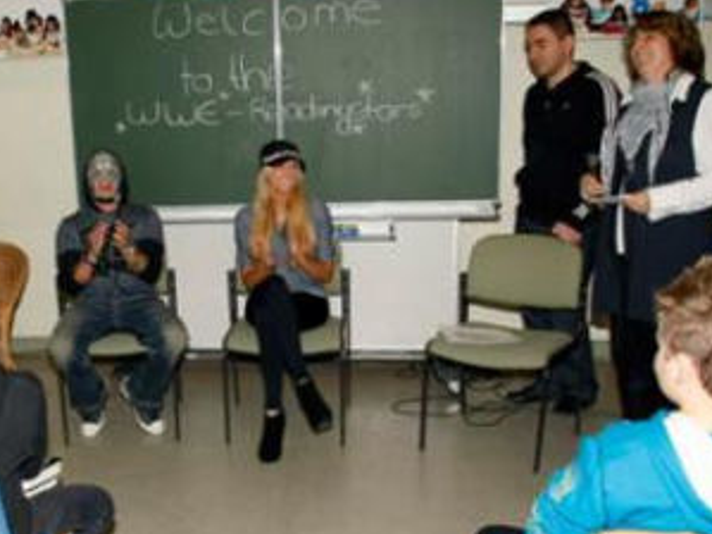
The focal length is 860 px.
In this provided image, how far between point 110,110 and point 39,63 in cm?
53

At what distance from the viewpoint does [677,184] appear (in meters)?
3.12

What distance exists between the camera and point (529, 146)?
170 inches

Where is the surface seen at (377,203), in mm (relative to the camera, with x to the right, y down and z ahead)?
(102, -335, 4690)

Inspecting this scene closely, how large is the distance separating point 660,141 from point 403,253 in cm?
182

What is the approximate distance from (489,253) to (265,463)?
1412 mm

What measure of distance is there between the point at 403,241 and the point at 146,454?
1.88m

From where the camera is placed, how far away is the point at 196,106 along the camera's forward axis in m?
4.61

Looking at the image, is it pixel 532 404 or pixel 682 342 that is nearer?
pixel 682 342

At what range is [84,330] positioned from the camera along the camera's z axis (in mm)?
3758

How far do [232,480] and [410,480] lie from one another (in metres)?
0.71

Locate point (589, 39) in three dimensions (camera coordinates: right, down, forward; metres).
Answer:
(1.16, -1.14, 4.60)

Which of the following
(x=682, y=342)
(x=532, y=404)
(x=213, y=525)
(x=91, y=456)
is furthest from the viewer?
(x=532, y=404)

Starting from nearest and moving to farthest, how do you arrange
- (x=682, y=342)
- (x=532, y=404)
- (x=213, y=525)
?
(x=682, y=342), (x=213, y=525), (x=532, y=404)

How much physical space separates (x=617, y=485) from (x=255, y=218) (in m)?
2.68

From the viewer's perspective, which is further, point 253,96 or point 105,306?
point 253,96

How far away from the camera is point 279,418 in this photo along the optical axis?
12.0 feet

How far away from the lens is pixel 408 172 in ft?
15.3

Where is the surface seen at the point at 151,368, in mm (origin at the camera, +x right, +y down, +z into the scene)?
(-936, 462, 3806)

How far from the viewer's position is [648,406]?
10.9 ft

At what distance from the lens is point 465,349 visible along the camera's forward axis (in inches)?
140

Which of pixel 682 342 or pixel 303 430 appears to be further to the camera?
pixel 303 430

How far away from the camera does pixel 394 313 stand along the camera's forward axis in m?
4.81
